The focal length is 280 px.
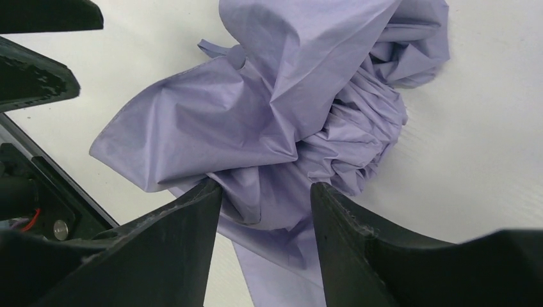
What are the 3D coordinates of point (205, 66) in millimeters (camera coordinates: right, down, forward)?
(-34, -46, 148)

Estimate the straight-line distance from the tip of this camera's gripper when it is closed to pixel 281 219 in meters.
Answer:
0.033

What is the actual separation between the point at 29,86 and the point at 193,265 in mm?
101

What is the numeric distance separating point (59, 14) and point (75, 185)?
1.022 ft

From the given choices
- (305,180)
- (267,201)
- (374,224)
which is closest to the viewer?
(374,224)

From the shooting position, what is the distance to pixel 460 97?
0.231 metres

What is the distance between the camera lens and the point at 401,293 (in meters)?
0.057

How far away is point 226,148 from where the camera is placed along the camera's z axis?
0.143 metres

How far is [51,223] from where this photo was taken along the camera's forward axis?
15.84 inches

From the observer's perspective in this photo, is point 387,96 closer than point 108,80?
Yes

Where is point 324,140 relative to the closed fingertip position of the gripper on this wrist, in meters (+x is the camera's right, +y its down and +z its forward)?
(0.039, -0.026, 0.033)

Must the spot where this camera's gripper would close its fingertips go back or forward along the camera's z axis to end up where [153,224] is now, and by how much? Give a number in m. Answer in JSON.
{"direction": "back", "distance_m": 0.066}

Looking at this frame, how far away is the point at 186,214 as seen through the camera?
9.5 cm

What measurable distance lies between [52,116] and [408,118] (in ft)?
1.576

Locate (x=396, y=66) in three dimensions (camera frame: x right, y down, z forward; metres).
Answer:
(0.098, -0.067, 0.212)

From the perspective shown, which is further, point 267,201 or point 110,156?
point 267,201

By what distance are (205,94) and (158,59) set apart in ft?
0.774

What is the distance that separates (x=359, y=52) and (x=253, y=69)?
6.1cm

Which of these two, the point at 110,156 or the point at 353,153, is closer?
the point at 110,156

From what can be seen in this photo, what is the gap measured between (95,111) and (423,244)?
426mm

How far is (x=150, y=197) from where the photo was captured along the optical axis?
0.349 meters

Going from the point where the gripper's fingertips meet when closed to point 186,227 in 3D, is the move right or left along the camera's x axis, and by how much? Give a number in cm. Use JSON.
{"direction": "left", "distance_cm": 2.5}

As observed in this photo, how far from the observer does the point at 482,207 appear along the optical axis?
0.228 m

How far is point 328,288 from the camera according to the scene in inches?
4.38

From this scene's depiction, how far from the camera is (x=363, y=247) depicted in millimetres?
72

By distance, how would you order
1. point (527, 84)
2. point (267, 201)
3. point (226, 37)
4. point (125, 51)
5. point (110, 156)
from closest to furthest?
point (110, 156)
point (267, 201)
point (527, 84)
point (226, 37)
point (125, 51)

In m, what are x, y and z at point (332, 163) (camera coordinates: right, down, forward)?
(0.044, 0.008, 0.190)
